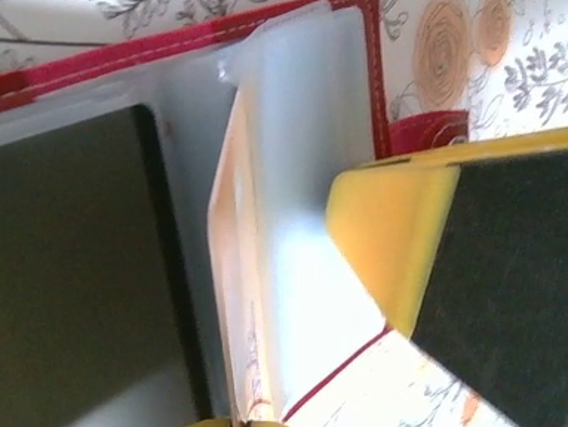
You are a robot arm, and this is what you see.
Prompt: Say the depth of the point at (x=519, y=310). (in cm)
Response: 10.7 centimeters

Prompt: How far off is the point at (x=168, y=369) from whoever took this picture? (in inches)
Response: 4.7 inches

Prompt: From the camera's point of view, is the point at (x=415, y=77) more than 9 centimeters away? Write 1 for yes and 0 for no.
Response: 1

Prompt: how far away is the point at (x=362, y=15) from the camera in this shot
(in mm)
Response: 156 millimeters

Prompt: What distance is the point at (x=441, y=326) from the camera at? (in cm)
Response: 11.4 centimeters

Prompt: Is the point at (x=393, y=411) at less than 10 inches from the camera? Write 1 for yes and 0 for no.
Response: 1

